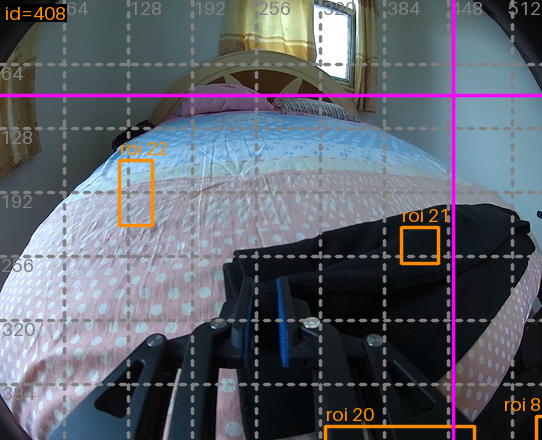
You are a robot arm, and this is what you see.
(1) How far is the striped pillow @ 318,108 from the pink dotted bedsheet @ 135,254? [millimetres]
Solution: 1597
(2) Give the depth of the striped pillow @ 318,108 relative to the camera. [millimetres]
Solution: 1341
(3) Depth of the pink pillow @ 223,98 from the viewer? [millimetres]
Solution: 1099
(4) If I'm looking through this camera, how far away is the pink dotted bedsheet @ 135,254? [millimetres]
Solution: 175
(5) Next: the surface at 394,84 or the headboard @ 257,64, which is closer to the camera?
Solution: headboard @ 257,64
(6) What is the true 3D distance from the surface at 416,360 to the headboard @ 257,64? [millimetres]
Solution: 1891
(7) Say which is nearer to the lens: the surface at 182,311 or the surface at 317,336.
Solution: surface at 317,336
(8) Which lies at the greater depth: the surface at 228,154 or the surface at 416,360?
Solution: surface at 228,154
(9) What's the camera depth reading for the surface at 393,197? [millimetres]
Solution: 308
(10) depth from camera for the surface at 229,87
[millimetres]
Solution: 1126
